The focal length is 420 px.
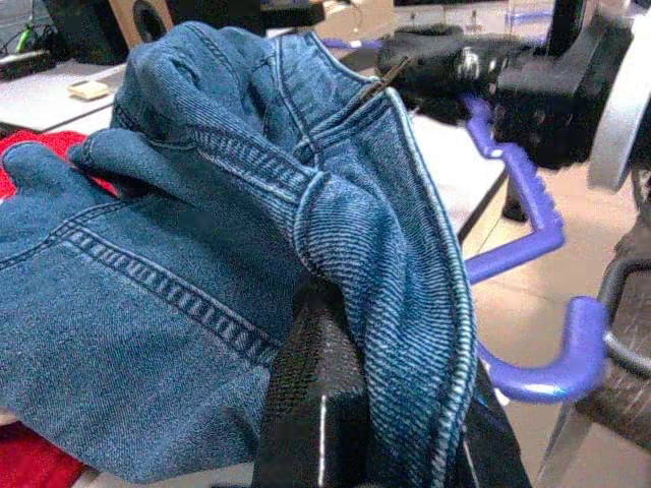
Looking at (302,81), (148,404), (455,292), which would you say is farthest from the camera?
(302,81)

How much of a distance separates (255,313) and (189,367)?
23mm

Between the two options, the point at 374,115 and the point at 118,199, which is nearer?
the point at 374,115

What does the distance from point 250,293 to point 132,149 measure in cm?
7.8

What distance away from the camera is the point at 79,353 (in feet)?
0.390

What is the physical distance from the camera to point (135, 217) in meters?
0.162

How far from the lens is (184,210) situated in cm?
15.3

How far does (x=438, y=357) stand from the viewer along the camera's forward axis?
2.41 inches

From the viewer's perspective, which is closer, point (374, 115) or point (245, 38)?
point (374, 115)

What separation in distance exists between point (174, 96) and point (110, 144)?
0.239 ft

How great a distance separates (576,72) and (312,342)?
0.158 meters

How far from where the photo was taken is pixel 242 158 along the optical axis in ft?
0.306

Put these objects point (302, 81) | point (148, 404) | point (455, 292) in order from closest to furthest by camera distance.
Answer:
point (455, 292), point (148, 404), point (302, 81)

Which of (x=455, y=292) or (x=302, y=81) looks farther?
(x=302, y=81)

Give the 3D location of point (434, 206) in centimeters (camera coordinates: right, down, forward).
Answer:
(2.2, -0.7, 8.2)

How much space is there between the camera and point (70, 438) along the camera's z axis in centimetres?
11.4

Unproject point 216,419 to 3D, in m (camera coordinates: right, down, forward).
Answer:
(-0.027, 0.043, 0.101)

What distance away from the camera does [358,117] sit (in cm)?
12.4

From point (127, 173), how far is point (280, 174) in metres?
0.099

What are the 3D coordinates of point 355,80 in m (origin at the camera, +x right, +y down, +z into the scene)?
(0.010, -0.058, 0.146)

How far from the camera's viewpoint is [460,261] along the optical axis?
7.1 centimetres

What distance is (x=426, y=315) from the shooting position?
0.066 m
